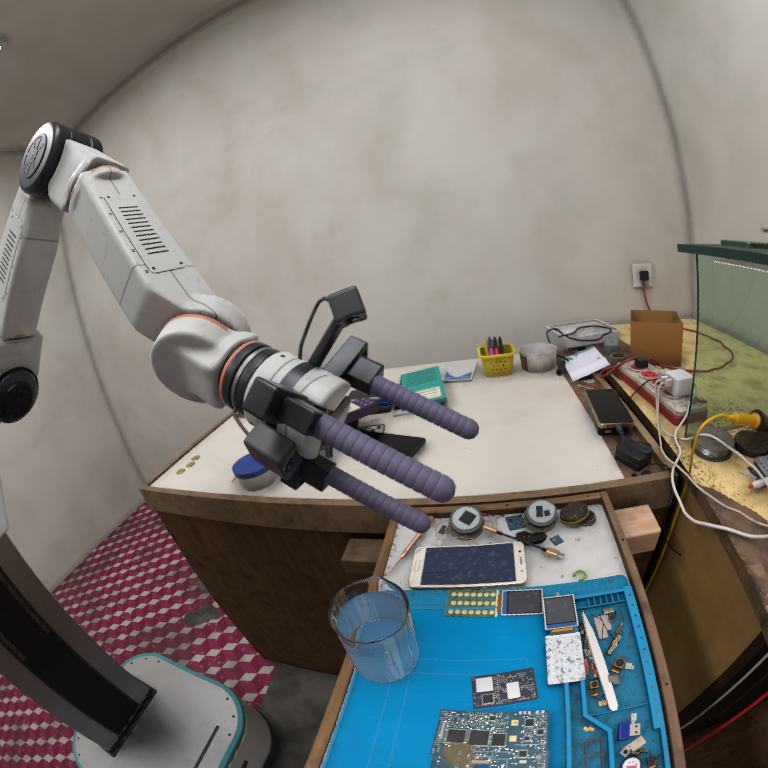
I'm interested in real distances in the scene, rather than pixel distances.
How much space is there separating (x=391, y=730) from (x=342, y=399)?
1.018 ft

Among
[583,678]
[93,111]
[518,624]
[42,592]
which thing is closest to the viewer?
[583,678]

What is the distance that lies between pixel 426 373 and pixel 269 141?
3.505 ft

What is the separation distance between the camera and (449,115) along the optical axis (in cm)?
97.8

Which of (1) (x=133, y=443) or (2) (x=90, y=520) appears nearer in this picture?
(2) (x=90, y=520)

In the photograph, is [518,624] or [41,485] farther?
[41,485]

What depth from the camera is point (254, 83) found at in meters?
1.03

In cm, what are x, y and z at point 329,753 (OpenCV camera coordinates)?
(-4.8, 32.6, 19.7)

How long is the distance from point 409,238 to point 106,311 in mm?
1731

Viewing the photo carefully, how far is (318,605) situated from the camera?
2.308 feet

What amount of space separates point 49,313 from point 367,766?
2.45 m

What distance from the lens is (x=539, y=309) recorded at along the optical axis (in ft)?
3.83

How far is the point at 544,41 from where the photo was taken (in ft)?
2.54

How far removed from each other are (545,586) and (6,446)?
7.578ft

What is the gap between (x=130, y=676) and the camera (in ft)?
1.79

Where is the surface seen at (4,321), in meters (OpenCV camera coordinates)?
(-0.548, -0.090, 0.310)

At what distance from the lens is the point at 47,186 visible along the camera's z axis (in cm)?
27.0

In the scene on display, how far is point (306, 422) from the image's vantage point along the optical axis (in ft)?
0.69

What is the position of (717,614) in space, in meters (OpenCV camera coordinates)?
(0.431, 0.298, 0.254)

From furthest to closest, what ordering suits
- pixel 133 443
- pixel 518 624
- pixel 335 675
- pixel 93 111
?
pixel 133 443, pixel 93 111, pixel 335 675, pixel 518 624

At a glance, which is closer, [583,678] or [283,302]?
[583,678]

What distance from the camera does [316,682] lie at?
856mm

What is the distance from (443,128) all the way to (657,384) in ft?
3.35
